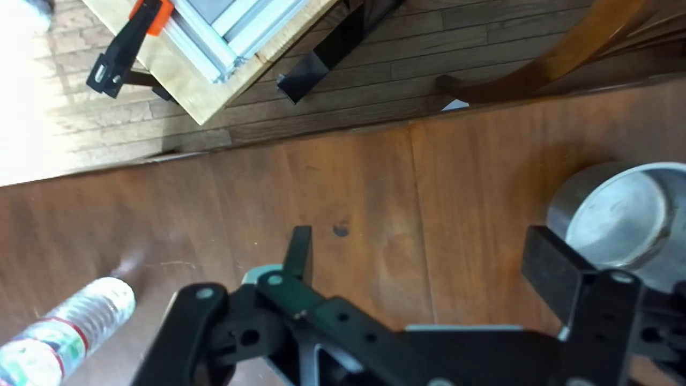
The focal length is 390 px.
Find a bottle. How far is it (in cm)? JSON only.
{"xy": [46, 351], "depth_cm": 37.8}
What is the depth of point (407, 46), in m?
1.166
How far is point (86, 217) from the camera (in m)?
0.497
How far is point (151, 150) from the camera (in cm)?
131.9
